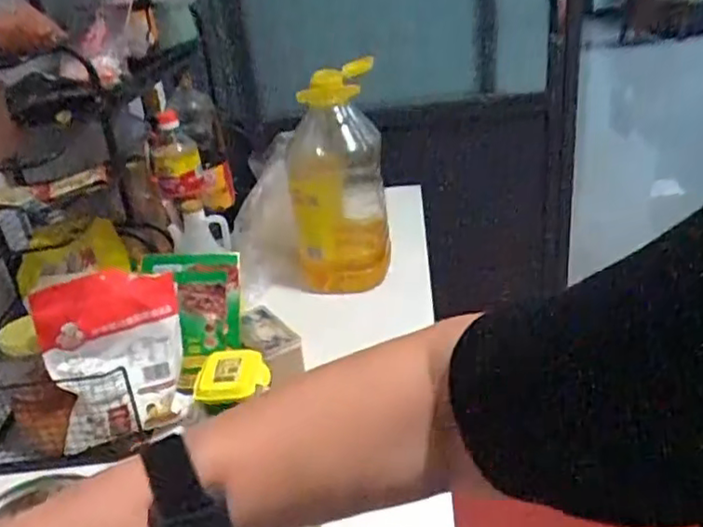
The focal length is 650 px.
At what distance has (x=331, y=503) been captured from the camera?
1.056ft

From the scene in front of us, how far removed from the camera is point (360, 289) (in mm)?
1083

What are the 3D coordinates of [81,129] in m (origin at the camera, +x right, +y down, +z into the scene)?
(-0.405, -0.200, 0.956)

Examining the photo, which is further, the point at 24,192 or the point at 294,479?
the point at 24,192

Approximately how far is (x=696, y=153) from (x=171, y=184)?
812 millimetres

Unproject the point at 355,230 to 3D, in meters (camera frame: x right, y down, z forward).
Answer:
(0.006, -0.054, 1.057)

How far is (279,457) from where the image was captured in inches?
12.18

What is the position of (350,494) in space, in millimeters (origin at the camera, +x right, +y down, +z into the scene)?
(-1, 116, 323)

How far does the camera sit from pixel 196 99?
55.42 inches

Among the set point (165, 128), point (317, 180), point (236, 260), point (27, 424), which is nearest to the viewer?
point (27, 424)

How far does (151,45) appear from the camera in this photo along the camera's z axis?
1.374m

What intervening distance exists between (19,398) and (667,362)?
2.249 ft

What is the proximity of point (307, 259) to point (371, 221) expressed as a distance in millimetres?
123

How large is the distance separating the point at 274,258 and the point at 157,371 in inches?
13.67

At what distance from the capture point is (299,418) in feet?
1.056

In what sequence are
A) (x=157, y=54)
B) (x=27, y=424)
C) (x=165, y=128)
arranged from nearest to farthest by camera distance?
(x=27, y=424) < (x=165, y=128) < (x=157, y=54)

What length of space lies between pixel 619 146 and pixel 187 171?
722mm

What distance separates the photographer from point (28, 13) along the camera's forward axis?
80.9 centimetres

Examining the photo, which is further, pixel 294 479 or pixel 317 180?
pixel 317 180

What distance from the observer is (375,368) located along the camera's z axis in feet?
1.129

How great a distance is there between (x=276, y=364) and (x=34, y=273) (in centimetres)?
35.1

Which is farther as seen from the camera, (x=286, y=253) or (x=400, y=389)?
(x=286, y=253)

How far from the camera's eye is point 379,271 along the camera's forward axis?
1061 mm
